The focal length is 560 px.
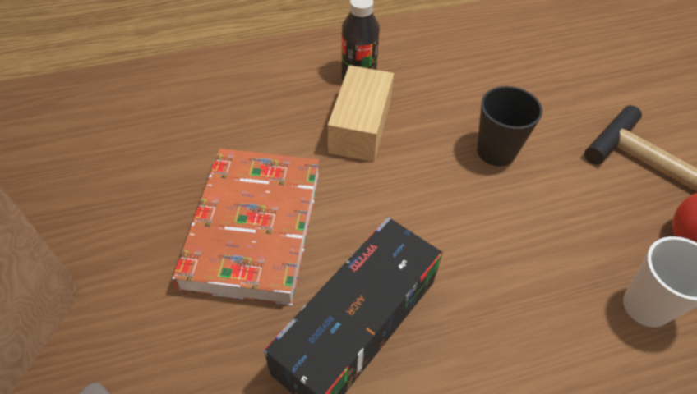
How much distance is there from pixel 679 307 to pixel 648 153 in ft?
0.823

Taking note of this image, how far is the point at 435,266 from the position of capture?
58.2cm

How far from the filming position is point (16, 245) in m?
0.500

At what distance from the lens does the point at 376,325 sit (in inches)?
20.65

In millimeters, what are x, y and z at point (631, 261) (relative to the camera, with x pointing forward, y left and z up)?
(650, -330, -75)

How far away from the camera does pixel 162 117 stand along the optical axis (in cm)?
77.7

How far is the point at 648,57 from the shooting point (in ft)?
2.863

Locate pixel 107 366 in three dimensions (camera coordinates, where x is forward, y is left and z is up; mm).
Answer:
(565, 245, -172)

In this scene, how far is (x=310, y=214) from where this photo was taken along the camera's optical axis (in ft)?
2.234

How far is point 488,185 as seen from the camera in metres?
0.714

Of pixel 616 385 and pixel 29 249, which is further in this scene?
pixel 616 385

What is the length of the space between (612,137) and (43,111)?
779 mm

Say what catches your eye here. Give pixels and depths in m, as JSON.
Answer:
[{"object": "cup", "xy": [508, 112], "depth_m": 0.728}, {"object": "book", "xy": [250, 227], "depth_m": 0.634}, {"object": "hammer", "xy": [639, 148], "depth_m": 0.728}, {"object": "box", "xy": [353, 313], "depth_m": 0.532}]

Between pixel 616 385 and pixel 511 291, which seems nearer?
pixel 616 385

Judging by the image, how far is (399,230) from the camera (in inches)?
23.20

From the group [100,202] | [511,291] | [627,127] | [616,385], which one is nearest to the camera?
[616,385]

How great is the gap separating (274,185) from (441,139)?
0.244 m

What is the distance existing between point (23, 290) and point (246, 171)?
26.9 cm
